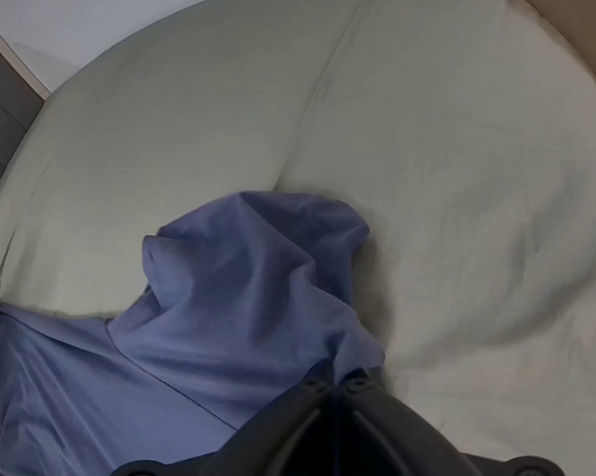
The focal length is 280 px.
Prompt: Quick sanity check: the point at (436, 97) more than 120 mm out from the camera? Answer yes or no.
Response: Yes.

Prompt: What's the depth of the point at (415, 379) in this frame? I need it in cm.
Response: I'd say 13.1 cm.

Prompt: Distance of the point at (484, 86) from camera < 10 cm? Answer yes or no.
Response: No.

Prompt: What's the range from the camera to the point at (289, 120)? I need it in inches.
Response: I'd say 9.0 in.

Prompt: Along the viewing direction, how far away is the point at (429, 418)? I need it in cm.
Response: Depth: 11.9 cm.

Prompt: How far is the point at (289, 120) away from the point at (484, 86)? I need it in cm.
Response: About 18.7 cm.

